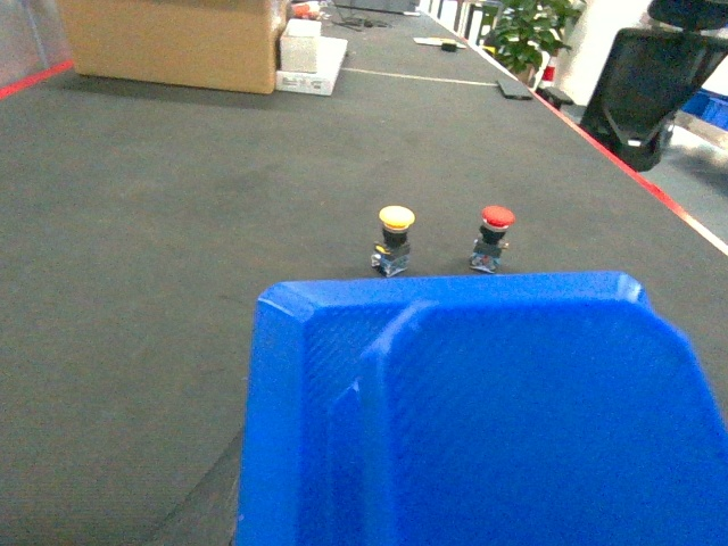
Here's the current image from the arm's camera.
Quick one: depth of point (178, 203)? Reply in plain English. The depth is 66.0 centimeters.
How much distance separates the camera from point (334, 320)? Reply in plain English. Maybe 7.8 centimeters.
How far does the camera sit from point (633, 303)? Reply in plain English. 7.0 centimeters from the camera.
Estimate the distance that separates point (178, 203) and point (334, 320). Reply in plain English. It's about 65.6 centimeters.
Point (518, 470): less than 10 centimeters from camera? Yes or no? yes
